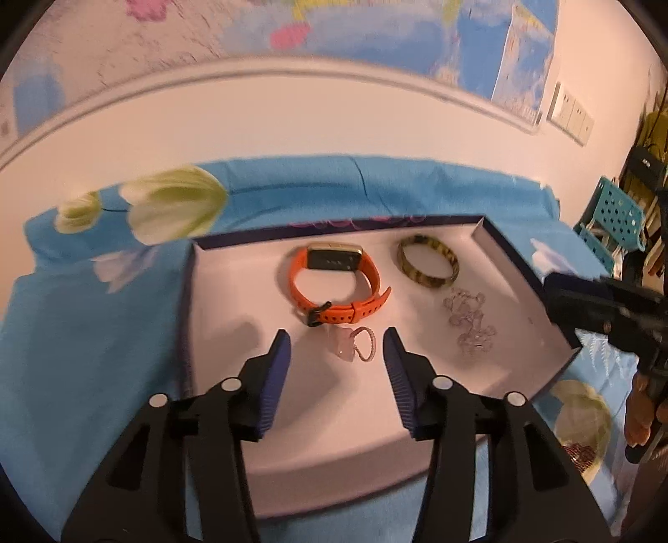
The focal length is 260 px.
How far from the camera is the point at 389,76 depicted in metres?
0.21

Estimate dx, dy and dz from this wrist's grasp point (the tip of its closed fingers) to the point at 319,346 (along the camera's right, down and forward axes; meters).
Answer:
(-0.010, 0.015, 0.031)

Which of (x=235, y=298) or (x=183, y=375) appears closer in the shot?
(x=183, y=375)

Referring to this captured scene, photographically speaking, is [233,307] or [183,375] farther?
[233,307]

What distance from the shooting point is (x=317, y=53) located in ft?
0.59

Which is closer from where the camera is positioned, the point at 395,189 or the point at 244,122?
the point at 244,122

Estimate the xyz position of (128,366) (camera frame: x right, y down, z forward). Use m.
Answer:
(-0.141, 0.066, 0.122)

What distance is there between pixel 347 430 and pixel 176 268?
0.18m

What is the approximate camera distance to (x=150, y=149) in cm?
19.3

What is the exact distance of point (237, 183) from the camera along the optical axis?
239mm

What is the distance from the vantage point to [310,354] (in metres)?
0.16

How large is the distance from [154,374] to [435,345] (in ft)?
0.64

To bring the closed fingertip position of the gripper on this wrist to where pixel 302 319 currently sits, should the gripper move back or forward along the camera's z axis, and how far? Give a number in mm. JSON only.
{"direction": "forward", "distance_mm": 42}

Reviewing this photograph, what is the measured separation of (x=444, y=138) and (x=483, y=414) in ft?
1.09

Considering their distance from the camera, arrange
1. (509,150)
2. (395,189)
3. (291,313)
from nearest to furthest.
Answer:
1. (291,313)
2. (395,189)
3. (509,150)

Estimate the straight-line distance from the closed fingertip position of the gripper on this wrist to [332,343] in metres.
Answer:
0.04

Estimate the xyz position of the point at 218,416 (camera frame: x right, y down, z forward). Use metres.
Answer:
(-0.034, 0.043, 0.061)

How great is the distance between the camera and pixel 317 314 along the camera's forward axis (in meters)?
0.16

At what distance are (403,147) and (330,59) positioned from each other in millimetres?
144

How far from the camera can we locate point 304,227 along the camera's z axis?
0.20 meters

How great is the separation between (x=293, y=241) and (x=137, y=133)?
0.21 meters

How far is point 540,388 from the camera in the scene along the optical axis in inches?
5.77

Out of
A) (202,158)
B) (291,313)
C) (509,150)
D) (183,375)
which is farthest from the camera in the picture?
(509,150)

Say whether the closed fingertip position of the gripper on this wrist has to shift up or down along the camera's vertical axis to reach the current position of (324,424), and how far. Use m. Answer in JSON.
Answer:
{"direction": "down", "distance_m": 0.053}

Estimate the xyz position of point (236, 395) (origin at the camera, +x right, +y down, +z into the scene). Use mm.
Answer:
(-32, 41, 71)

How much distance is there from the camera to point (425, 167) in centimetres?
30.1

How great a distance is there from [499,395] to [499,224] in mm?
246
